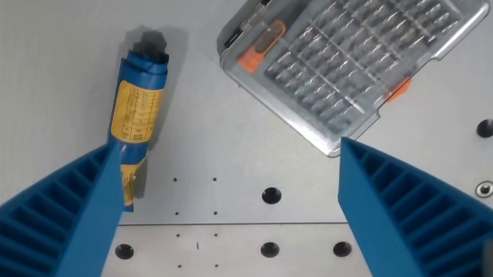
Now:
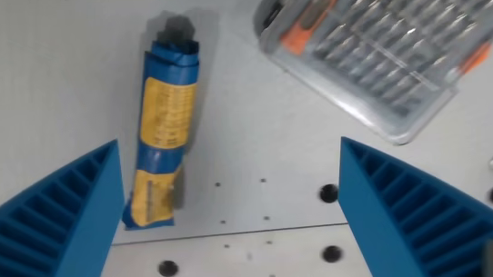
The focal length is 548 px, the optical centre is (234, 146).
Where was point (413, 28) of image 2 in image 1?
[348, 60]
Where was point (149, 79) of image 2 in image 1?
[123, 82]
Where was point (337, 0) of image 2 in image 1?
[287, 31]
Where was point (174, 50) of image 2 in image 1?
[146, 59]
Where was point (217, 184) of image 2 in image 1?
[175, 179]
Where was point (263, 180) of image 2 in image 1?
[214, 179]
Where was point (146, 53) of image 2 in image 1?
[123, 59]
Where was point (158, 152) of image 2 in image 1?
[125, 145]
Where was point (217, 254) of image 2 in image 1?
[170, 242]
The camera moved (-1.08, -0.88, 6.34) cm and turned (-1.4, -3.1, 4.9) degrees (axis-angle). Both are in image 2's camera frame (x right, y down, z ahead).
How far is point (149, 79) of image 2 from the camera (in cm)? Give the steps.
Match in image 1: (123, 82)
Lens distortion: small
With the camera's turn undone = (123, 82) rotated by (1.4, 3.1, -4.9) degrees = (148, 77)
Parallax in y = 77 − 79 = -2 px, too small to triangulate
Depth ≈ 36.9 cm
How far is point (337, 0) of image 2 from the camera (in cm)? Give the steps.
Match in image 1: (287, 31)
Lens distortion: small
With the camera's turn undone = (287, 31) rotated by (1.4, 3.1, -4.9) degrees = (307, 11)
Parallax in x = 307 − 337 = -30 px
Pixels from centre = 307 − 234 = 73 px
Depth = (focal length × move right − pixels from centre × move ahead) / parallax = (548 × (-1.08) − 73 × 6.34) / (-30) = (-591.84 − 462.82) / (-30) = -1054.66 / (-30) = 35.2 cm
